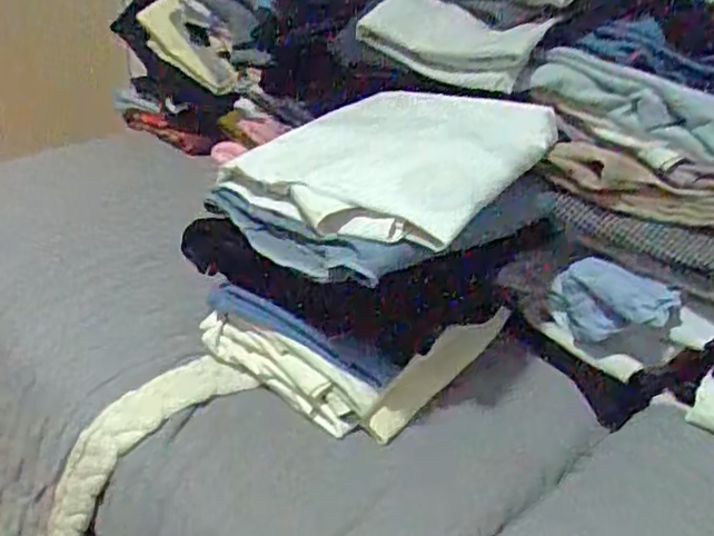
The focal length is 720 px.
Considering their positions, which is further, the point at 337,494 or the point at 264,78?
the point at 264,78

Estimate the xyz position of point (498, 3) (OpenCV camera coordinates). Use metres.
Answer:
(0.131, -0.244, 0.668)

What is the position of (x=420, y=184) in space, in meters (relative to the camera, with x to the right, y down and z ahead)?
(0.053, -0.070, 0.600)

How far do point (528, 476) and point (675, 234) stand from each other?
24.1cm

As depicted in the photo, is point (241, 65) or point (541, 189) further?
point (241, 65)

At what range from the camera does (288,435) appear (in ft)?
1.919

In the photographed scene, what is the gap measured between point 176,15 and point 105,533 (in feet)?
2.561

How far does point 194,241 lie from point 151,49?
2.097 feet

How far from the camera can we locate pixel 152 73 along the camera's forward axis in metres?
1.226

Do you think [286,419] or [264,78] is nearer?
[286,419]

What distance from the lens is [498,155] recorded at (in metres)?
0.612

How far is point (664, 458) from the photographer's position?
0.569 metres

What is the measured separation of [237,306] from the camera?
0.624 metres

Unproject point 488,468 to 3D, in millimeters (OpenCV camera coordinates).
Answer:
(105, 160, 577)

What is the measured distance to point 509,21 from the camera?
2.205 feet

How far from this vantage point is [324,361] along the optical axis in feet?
1.921

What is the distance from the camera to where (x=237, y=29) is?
3.167 feet

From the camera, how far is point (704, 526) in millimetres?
502

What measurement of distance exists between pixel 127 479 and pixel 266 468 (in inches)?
4.69

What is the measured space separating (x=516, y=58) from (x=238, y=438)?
1.354ft

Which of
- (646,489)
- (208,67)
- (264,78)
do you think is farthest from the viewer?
(208,67)

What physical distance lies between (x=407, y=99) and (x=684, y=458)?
1.285ft

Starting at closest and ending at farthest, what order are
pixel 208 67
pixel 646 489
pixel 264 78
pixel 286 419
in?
pixel 646 489 → pixel 286 419 → pixel 264 78 → pixel 208 67
